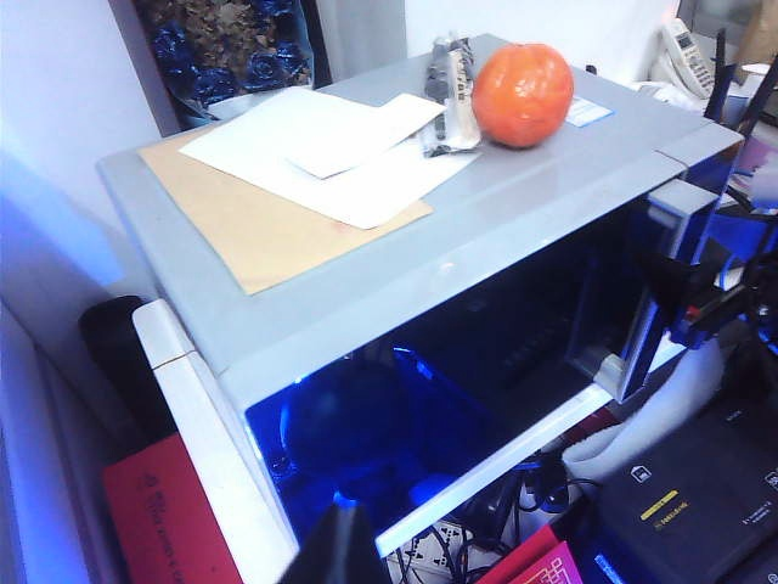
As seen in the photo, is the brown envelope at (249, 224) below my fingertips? no
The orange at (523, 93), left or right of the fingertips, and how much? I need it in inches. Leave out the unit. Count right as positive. 4
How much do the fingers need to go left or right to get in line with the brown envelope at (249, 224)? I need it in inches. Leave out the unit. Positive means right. -4
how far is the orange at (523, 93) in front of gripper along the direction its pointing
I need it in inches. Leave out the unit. 14
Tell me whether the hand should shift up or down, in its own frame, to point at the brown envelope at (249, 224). down
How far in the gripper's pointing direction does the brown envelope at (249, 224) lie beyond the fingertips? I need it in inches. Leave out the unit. 12
